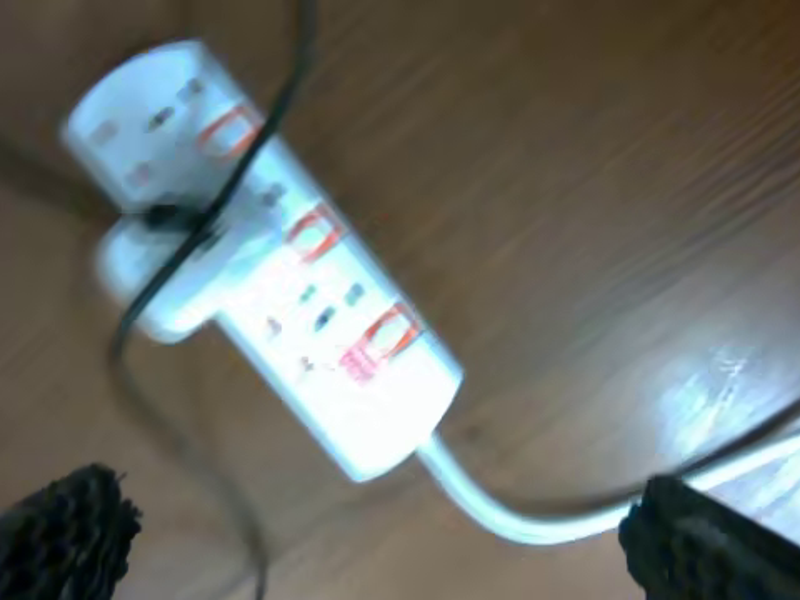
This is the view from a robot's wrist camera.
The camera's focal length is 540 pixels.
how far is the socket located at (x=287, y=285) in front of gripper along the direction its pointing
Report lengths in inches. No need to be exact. 6
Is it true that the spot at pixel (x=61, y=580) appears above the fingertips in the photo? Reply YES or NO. NO
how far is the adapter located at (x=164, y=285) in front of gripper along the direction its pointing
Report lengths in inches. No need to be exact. 5
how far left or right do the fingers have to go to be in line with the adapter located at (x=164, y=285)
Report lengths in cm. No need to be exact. 9 to the left
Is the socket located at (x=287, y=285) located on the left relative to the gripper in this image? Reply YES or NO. YES
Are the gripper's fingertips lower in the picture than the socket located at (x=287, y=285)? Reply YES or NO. YES
